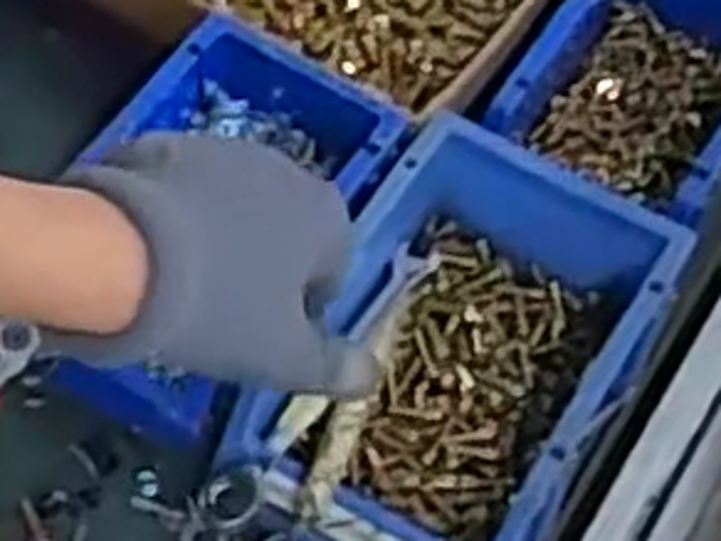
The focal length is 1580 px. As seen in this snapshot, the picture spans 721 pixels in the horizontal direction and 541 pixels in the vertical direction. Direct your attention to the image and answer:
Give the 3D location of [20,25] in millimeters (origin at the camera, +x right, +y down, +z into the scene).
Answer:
(-163, -117, 757)

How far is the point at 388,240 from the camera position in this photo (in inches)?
25.73

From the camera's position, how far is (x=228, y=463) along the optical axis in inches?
23.49

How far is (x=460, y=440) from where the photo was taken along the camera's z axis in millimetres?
647

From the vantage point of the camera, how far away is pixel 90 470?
2.092 feet

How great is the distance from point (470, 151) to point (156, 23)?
0.15 metres

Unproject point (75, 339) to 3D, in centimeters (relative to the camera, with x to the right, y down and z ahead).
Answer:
(-8.7, 2.1, 48.2)

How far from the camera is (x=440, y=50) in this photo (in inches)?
28.54

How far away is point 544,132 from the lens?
2.401ft

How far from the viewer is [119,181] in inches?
19.27

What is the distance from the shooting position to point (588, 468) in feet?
2.24

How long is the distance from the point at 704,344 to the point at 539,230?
0.375ft

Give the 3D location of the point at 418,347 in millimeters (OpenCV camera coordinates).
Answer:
(25, 32, 666)

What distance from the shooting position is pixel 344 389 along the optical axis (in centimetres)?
55.0

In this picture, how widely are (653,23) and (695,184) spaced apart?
125mm

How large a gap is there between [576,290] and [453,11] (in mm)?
153

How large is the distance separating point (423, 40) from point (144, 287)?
298 millimetres

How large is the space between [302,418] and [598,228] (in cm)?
15.3
